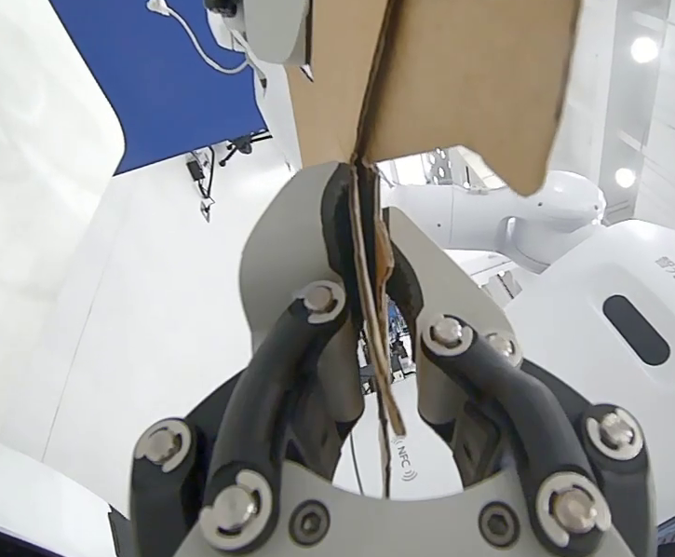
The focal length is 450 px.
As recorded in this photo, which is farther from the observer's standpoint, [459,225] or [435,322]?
[459,225]

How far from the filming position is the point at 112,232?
2.02 metres

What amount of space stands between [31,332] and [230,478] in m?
0.38

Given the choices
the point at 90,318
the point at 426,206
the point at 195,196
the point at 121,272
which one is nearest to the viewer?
the point at 426,206

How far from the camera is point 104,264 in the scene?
190.1cm

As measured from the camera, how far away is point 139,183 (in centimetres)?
237.5

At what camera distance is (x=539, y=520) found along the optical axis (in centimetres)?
5.9

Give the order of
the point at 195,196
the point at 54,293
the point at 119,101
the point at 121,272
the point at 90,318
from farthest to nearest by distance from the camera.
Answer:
1. the point at 195,196
2. the point at 121,272
3. the point at 90,318
4. the point at 119,101
5. the point at 54,293

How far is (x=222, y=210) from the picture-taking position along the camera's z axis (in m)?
3.47

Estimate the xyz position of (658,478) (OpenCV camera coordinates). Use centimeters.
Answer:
(23.3, 14.8, 30.9)

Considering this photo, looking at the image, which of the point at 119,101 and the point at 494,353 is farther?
the point at 119,101

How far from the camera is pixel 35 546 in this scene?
0.71 meters

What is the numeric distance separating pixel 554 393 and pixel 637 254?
14.82 inches

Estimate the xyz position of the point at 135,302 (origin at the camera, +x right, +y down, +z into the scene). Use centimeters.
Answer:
(-85.3, 9.5, 204.6)

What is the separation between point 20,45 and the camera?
44.0cm

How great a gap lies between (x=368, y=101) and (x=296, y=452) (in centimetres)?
7.8

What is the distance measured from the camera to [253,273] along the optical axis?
0.346 ft

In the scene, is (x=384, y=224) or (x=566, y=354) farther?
(x=566, y=354)

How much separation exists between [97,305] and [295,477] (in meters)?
1.93

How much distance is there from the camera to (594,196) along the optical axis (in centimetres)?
52.3

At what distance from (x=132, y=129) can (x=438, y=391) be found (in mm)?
1276

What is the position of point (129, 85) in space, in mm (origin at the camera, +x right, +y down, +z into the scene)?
(-507, -467, 1092)

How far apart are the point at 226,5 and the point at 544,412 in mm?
212
